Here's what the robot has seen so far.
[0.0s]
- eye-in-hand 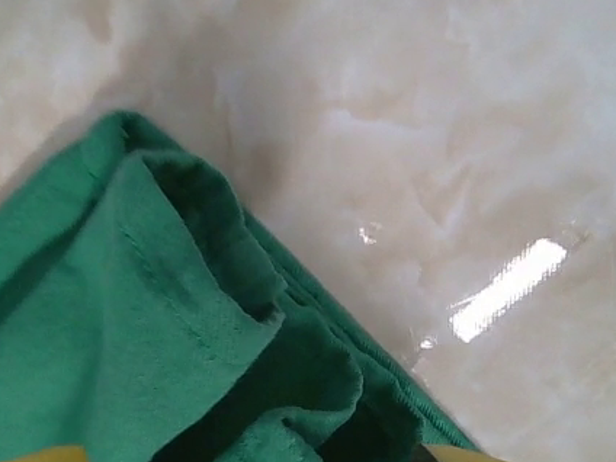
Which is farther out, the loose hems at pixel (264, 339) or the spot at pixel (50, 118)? the spot at pixel (50, 118)
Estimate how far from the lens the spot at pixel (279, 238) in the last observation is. 17.9 cm
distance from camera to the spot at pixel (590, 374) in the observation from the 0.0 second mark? 19.1 cm
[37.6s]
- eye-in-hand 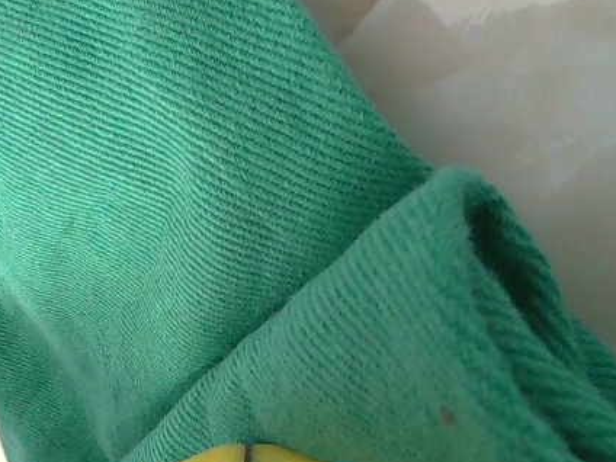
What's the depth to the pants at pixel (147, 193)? 11.0 cm
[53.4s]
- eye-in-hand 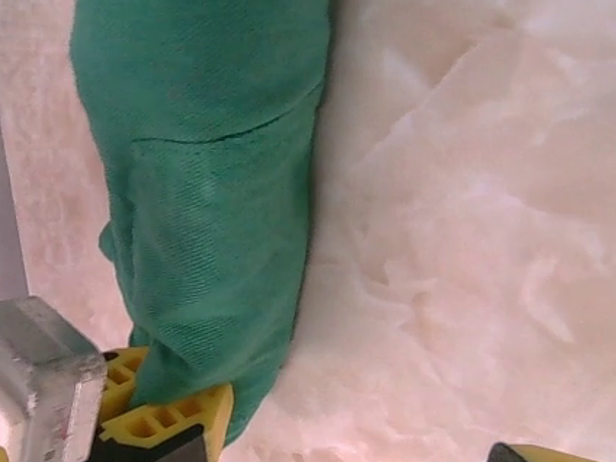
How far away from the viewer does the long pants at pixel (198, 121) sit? 17.7 cm
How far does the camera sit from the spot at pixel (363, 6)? 21.6 cm
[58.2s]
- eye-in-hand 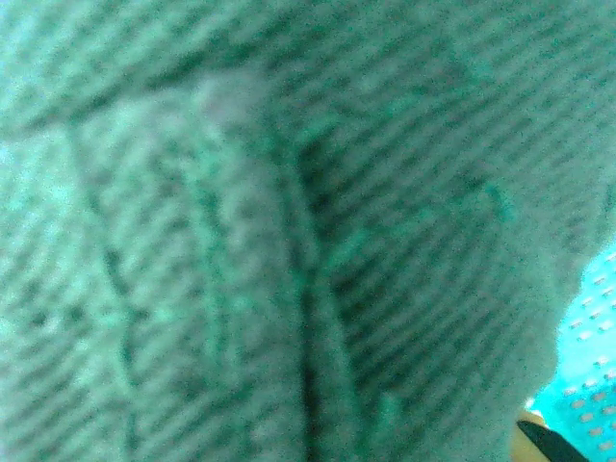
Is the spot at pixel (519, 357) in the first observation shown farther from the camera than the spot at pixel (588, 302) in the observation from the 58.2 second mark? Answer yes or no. no
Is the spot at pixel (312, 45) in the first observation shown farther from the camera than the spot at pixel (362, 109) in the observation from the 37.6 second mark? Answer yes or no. yes
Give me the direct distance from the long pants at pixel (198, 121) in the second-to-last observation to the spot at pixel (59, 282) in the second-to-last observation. 44.6 cm
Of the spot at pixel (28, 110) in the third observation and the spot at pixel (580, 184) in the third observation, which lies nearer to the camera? the spot at pixel (580, 184) in the third observation
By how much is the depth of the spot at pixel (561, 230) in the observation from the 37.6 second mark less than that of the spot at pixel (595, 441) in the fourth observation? 16.6 cm
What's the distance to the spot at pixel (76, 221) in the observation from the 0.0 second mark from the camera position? 17.0 cm
